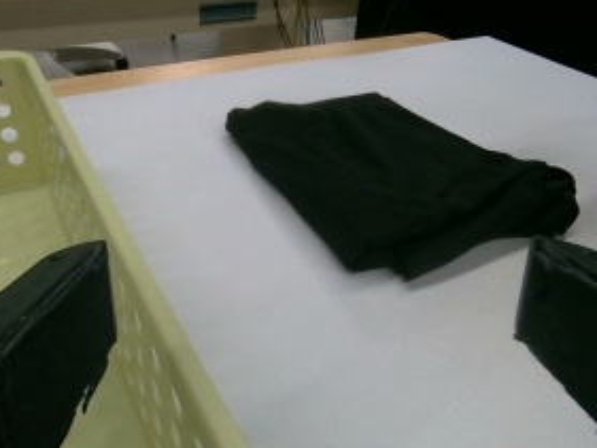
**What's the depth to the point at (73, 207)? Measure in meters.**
About 0.201 meters.

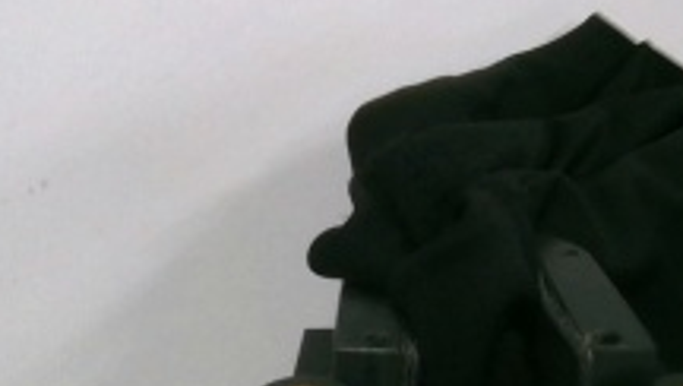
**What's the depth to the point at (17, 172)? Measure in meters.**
About 0.168 meters.

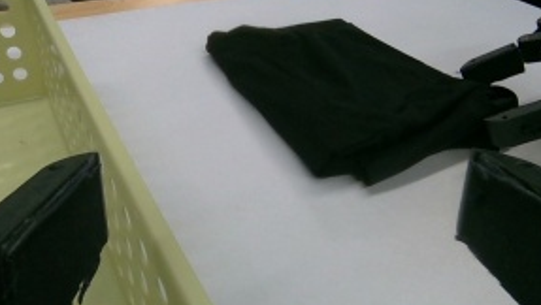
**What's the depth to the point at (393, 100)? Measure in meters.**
About 0.316 meters.

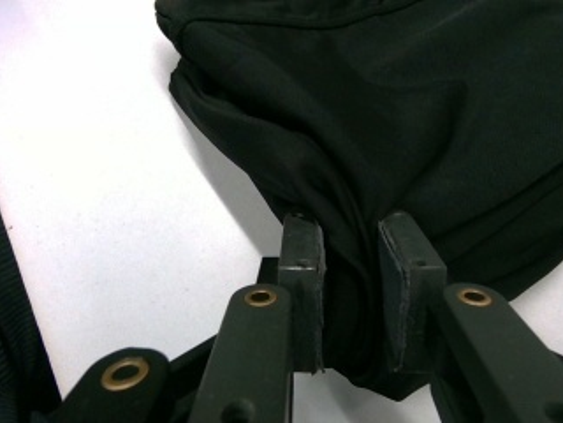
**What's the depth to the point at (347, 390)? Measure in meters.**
About 0.108 meters.

